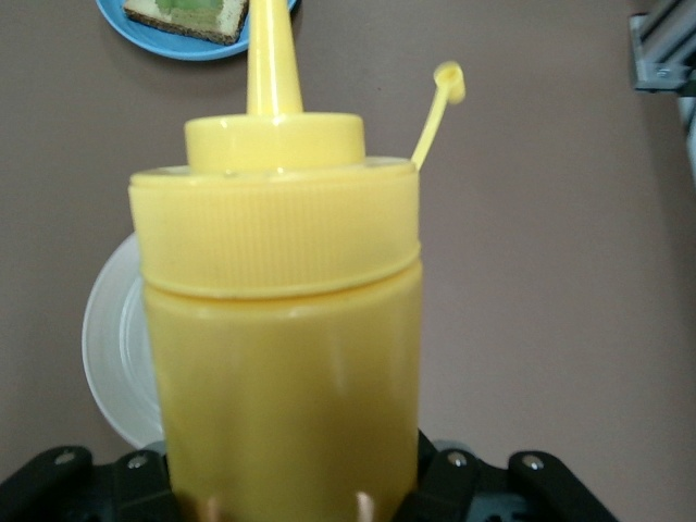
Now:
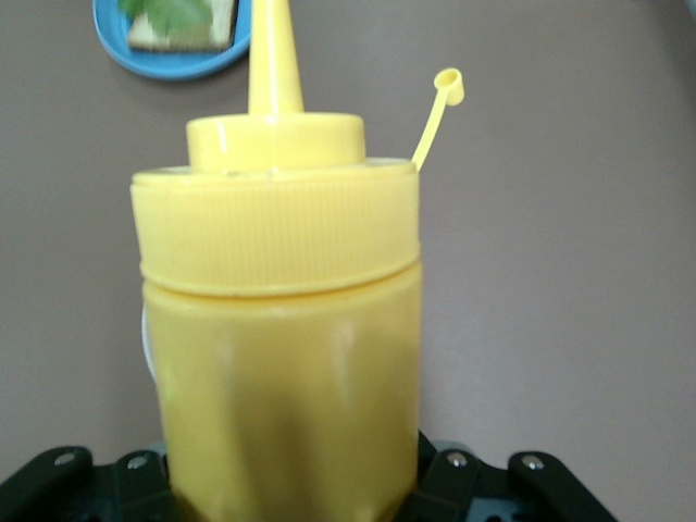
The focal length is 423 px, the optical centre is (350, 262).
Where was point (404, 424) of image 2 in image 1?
on the gripper
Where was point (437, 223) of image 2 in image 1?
hidden
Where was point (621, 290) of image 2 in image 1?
[583, 368]
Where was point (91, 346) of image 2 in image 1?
[28, 334]
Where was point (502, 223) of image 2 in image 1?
[483, 281]
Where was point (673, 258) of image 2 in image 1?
[635, 345]
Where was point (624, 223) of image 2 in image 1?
[597, 302]
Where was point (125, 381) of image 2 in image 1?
[61, 379]
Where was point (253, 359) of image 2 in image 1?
moved
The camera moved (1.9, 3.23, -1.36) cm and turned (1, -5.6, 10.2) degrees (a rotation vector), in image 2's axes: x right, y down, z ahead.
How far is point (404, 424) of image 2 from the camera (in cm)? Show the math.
Same point in image 1: it moves with the camera, so can't triangulate
Depth by eye ~ 9.5 cm
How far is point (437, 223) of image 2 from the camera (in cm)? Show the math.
Same point in image 1: hidden, so can't triangulate
Depth by eye ~ 36.3 cm
